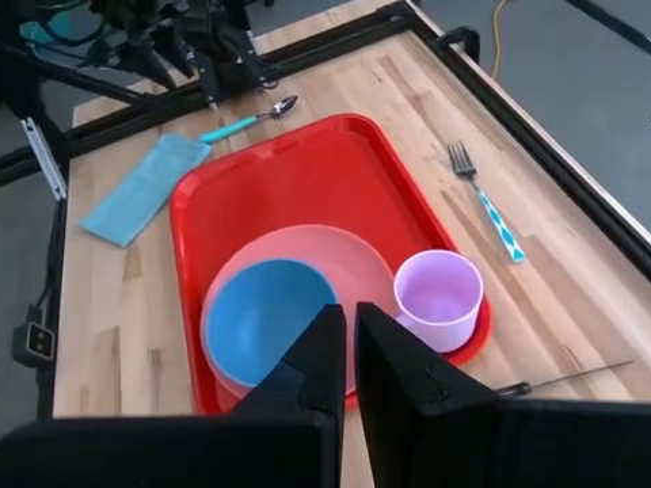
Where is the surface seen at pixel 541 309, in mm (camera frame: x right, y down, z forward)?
(242, 74, 502)

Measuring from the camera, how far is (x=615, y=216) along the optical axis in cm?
54.2

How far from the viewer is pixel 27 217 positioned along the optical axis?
2.068 m

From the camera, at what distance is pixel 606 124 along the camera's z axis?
1789 millimetres

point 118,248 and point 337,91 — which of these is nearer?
point 118,248

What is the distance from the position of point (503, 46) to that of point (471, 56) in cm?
164.8

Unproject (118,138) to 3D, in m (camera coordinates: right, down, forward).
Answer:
(-0.408, -0.207, 0.845)

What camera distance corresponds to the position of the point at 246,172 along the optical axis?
0.719 meters

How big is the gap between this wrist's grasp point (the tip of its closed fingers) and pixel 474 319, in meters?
0.367

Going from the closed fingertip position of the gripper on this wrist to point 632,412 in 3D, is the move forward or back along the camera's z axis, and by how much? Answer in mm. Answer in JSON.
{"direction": "back", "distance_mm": 73}

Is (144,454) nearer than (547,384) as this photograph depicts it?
Yes

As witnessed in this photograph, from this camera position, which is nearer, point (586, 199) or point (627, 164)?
point (586, 199)

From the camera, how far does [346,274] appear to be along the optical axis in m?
0.566

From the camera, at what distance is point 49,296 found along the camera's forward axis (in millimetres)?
637

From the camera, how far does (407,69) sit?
0.796 meters

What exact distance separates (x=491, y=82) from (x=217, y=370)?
0.610m

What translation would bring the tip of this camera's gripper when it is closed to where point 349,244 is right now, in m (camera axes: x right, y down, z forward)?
(0.025, -0.018, 0.473)

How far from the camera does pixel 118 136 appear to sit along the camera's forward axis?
2.770 ft

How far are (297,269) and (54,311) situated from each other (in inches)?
15.44

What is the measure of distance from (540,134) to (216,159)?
495 mm

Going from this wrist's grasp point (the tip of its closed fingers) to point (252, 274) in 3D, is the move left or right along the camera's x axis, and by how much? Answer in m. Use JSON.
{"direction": "left", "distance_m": 0.089}

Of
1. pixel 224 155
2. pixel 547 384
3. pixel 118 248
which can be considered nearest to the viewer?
pixel 547 384

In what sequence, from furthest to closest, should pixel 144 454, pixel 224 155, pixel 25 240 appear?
1. pixel 25 240
2. pixel 224 155
3. pixel 144 454

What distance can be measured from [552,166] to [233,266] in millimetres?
449

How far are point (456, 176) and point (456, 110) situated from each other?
14.3 cm

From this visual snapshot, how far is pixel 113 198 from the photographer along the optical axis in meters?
0.736

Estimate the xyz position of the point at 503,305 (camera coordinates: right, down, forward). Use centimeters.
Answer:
(20.4, 7.1, 51.2)
